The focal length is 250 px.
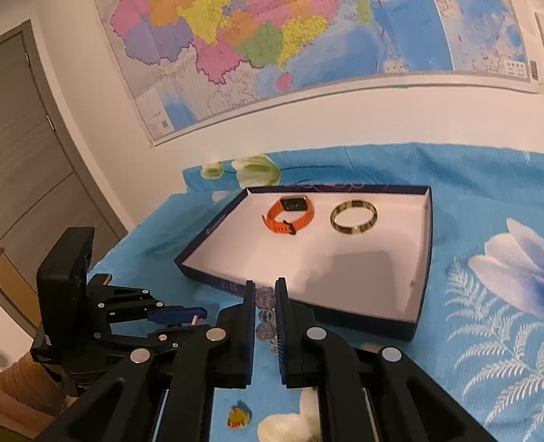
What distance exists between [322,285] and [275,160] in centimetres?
29.6

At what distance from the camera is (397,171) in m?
0.336

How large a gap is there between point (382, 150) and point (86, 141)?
1.396 meters

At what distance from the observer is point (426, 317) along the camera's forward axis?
0.542 ft

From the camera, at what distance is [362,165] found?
1.200ft

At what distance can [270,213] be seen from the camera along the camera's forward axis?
0.354 metres

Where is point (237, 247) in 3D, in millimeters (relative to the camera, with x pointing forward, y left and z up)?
(337, 48, -37)

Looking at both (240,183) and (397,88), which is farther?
(240,183)

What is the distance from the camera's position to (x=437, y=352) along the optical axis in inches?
5.36

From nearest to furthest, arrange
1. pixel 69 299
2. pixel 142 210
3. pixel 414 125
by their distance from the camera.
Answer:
pixel 69 299 → pixel 414 125 → pixel 142 210

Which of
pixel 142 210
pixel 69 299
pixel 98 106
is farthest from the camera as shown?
pixel 142 210

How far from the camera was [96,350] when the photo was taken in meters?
0.137

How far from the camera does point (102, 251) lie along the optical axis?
116.7cm

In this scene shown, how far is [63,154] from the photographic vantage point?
3.031ft

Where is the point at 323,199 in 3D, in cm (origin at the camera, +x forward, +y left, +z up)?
(34.3, -7.3, 3.1)

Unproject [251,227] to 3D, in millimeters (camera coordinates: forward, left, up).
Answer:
(365, 30, -10)

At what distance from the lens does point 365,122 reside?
347 mm

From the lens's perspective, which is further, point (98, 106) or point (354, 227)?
point (98, 106)

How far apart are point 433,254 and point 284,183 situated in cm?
32.3

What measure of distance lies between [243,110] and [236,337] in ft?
1.497

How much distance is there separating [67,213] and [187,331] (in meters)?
1.306

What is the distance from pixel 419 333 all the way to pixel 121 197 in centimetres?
140.2

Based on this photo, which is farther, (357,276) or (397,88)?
(397,88)
